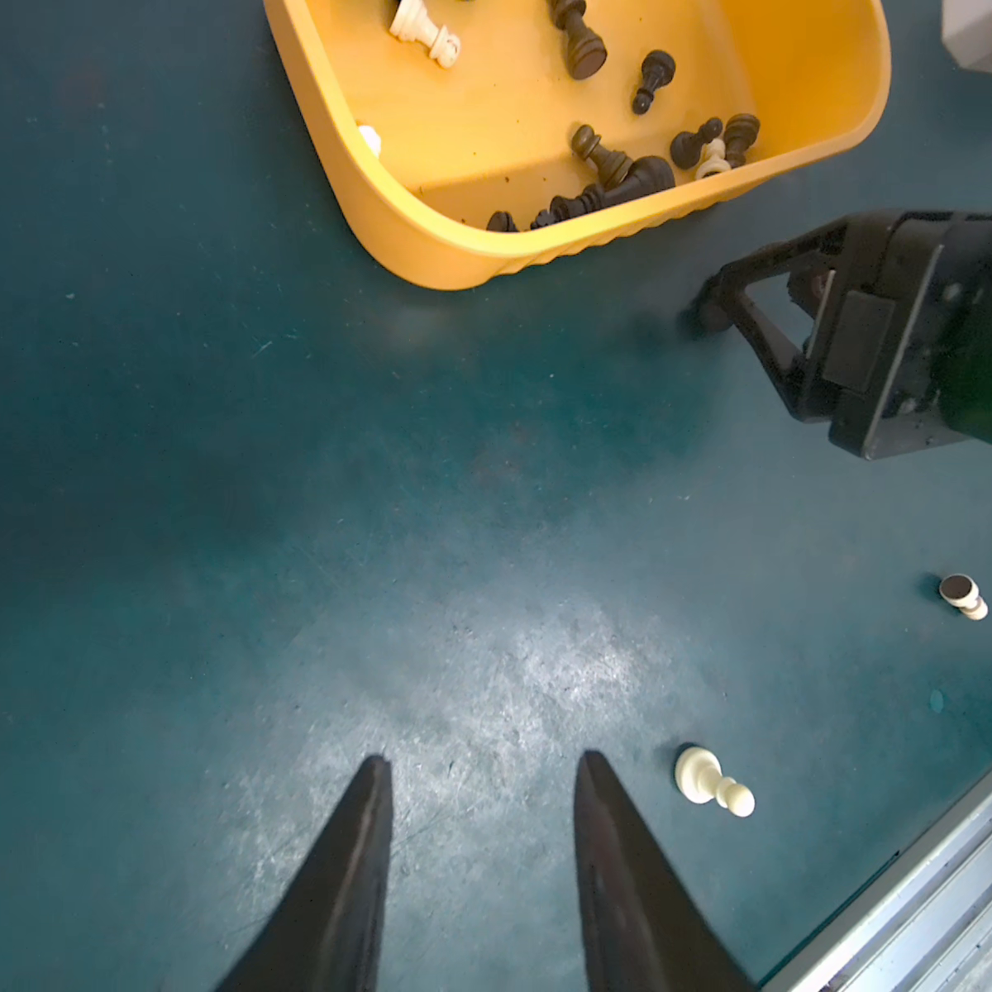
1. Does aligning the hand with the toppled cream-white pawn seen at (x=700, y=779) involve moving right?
yes
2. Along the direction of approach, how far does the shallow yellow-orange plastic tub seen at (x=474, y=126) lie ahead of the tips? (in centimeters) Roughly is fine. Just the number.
21
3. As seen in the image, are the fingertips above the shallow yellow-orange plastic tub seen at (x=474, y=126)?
no
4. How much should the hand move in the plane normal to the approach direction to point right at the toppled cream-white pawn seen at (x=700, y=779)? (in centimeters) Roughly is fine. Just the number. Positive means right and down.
(9, 13)
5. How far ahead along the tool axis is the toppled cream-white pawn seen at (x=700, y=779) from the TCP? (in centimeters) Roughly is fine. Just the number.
10
